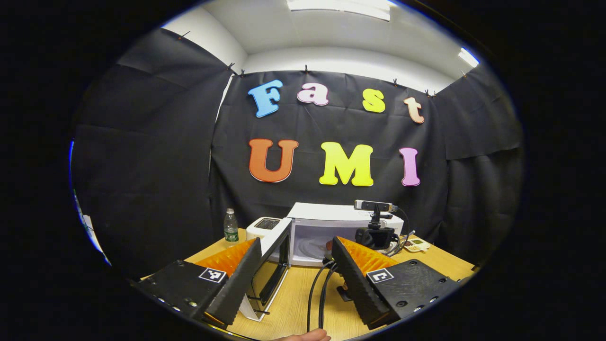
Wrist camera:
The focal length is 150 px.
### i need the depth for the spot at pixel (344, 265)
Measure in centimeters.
10.1 cm

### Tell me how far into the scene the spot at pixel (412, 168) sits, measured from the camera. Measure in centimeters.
78.2 cm

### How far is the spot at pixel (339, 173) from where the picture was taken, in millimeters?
834 mm

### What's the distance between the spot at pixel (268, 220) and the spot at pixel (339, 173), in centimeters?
48.7 cm

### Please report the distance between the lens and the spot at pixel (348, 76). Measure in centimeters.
88.8 cm

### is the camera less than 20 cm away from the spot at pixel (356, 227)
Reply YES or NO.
NO

